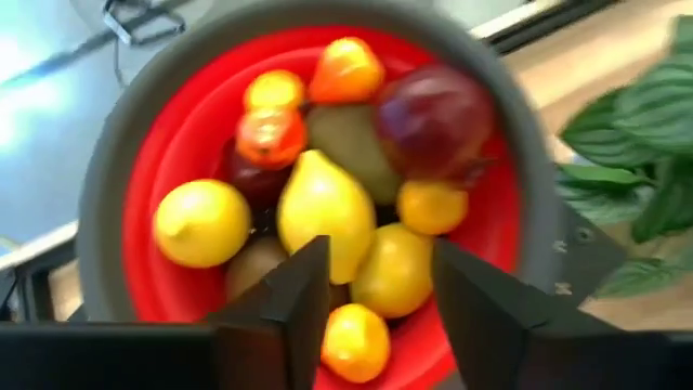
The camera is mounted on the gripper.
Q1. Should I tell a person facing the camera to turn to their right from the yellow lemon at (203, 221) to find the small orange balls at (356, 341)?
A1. No

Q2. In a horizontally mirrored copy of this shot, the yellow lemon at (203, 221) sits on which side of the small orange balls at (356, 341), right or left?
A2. Right

